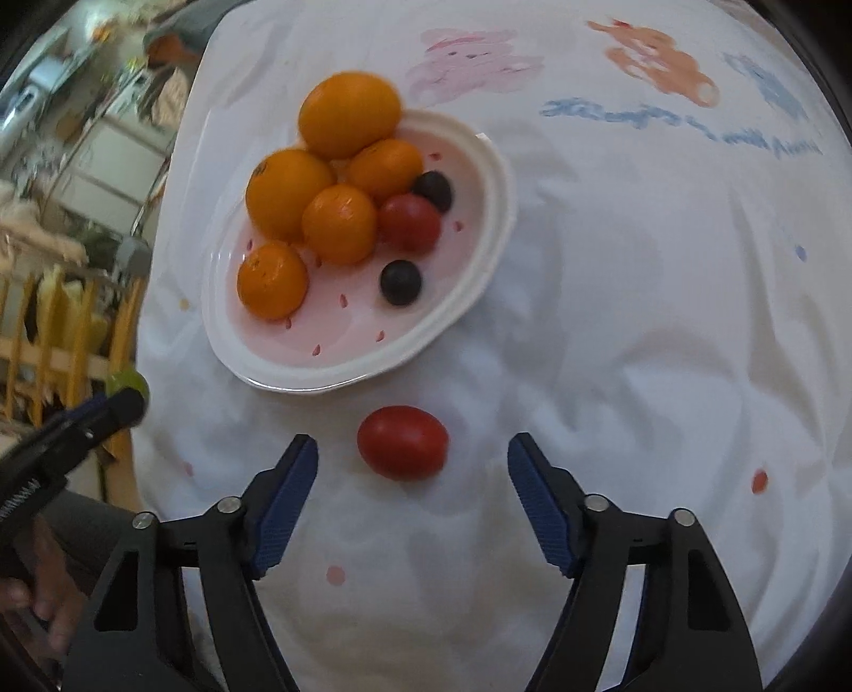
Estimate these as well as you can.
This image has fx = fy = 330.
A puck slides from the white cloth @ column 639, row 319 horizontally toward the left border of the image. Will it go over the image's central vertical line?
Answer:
yes
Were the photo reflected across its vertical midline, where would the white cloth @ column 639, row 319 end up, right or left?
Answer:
left
